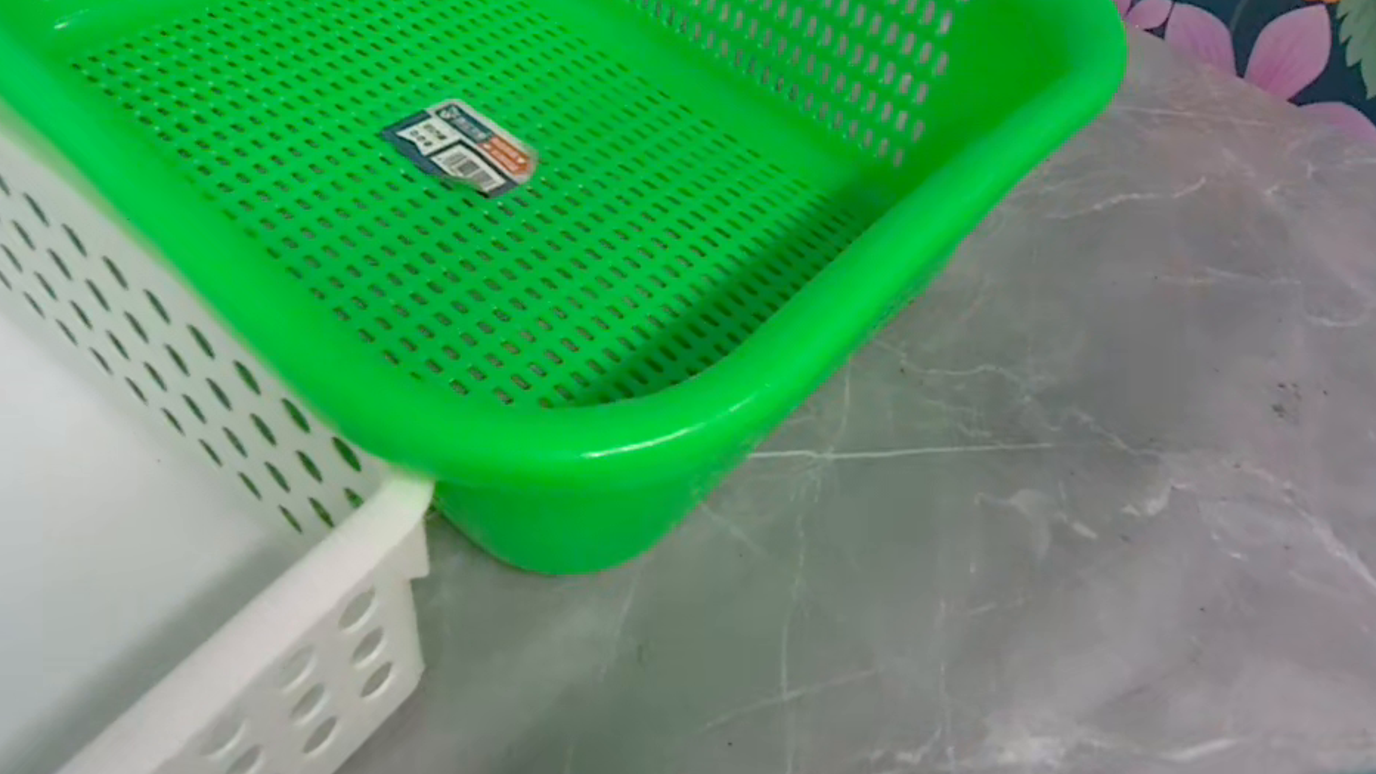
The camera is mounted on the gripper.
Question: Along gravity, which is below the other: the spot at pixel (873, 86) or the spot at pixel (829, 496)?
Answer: It's the spot at pixel (829, 496).

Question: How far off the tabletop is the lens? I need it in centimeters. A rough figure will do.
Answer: The camera is at 24 cm.

